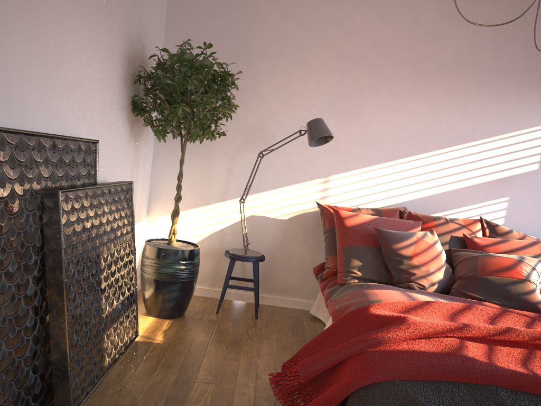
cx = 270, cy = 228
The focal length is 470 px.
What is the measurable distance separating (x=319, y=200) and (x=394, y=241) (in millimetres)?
939

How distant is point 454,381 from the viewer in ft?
6.35

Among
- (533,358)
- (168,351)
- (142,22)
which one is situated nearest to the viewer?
(533,358)

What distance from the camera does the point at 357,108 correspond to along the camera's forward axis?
3.94 metres

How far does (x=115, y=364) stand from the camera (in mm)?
2668

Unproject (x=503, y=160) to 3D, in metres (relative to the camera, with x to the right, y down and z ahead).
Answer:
(1.98, -0.58, 3.99)

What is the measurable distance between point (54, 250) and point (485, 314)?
213cm

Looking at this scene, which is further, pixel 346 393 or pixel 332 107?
pixel 332 107

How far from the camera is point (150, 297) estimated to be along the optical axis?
3.43 meters

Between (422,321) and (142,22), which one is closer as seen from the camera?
(422,321)

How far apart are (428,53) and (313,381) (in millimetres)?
2947

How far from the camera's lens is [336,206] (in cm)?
384

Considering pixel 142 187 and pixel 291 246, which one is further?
pixel 291 246

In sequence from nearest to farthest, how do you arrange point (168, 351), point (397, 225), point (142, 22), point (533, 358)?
point (533, 358), point (168, 351), point (142, 22), point (397, 225)

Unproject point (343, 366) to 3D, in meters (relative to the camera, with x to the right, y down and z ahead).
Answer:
(0.34, 0.64, 2.17)

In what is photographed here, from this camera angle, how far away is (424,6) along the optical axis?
383cm

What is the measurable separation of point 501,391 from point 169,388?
1.59 meters

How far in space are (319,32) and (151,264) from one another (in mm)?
2315

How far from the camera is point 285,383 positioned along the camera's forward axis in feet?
7.06

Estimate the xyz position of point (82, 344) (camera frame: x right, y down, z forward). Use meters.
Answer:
(-0.90, 0.55, 2.23)

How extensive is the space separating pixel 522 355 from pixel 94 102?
100 inches

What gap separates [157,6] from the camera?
357cm

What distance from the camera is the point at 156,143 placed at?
13.1ft
